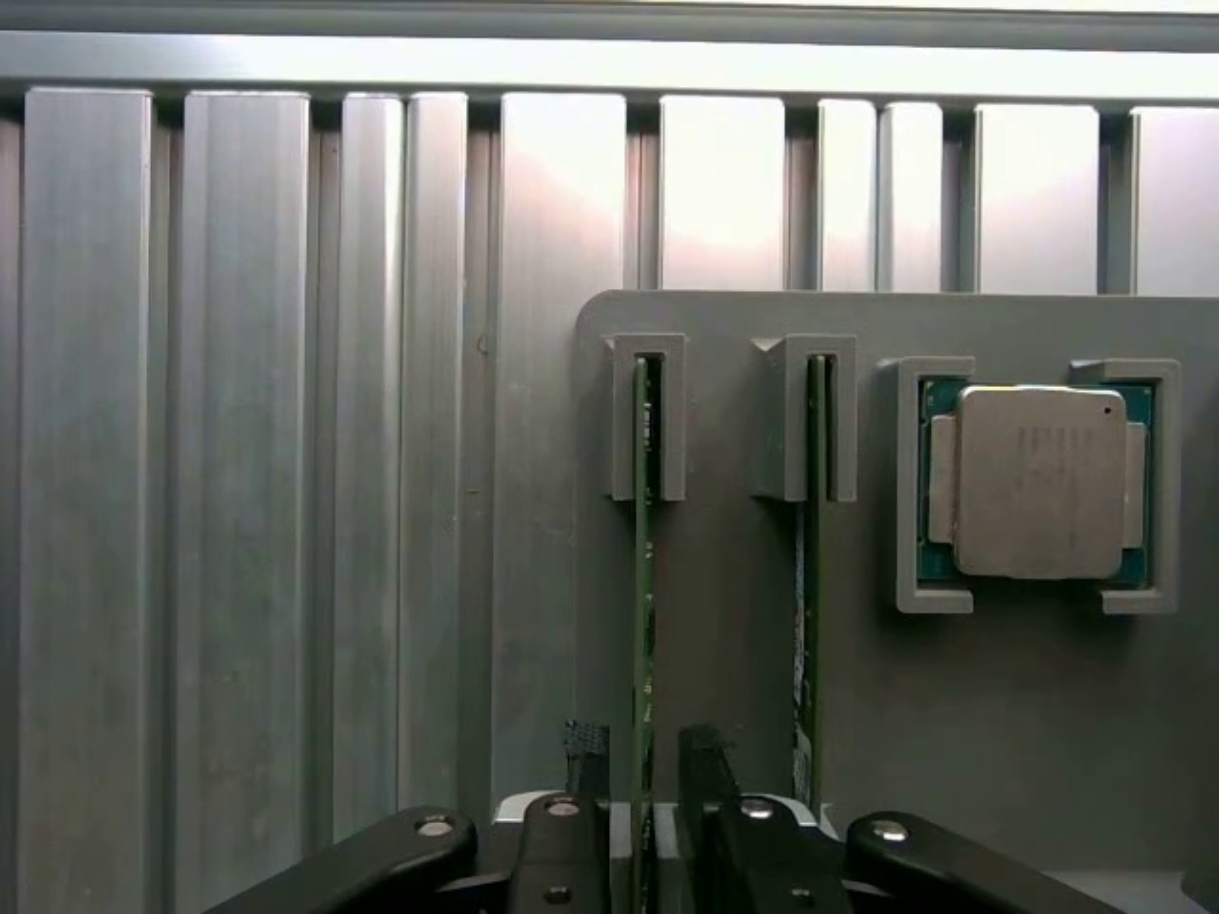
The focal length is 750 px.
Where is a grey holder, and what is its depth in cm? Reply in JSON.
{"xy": [991, 724], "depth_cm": 18.0}
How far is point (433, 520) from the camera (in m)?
0.19
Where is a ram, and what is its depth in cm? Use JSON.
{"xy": [644, 553], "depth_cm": 16.1}
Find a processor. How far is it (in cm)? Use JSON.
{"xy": [1039, 480], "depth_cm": 16.6}
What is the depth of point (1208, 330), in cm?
18.2
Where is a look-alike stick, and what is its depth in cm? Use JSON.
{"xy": [808, 572], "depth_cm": 16.8}
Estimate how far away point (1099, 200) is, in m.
0.19
